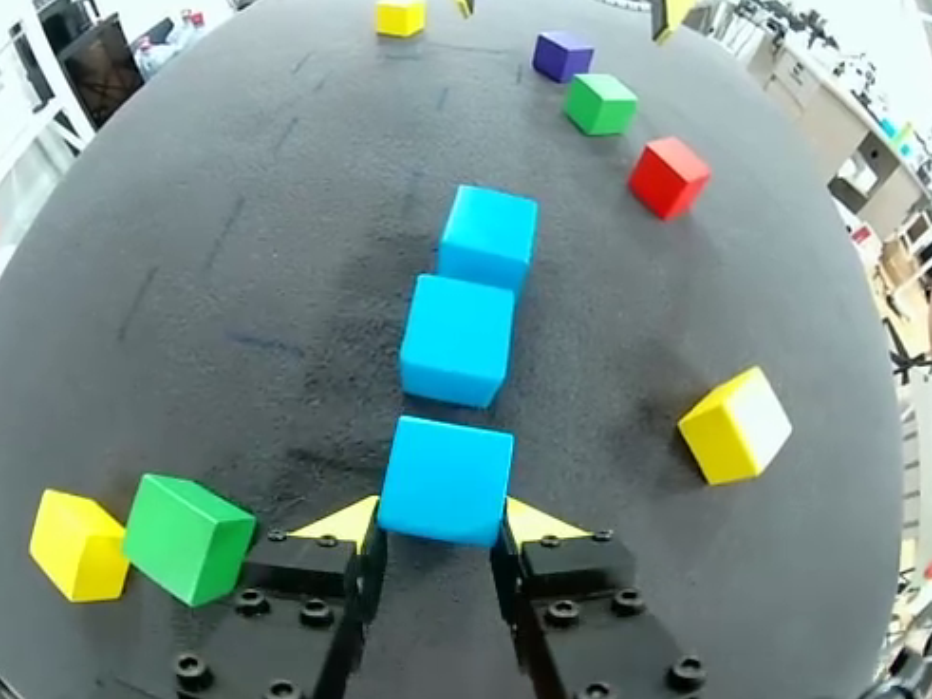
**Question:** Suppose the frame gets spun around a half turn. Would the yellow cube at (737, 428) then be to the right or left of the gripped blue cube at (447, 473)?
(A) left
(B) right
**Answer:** A

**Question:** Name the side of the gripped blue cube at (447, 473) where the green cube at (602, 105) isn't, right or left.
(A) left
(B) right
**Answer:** A

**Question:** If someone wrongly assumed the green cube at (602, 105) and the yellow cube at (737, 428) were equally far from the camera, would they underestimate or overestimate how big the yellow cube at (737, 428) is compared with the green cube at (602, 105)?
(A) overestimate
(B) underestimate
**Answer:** A

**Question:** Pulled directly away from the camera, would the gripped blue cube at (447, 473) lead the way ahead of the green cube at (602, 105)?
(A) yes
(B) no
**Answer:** B

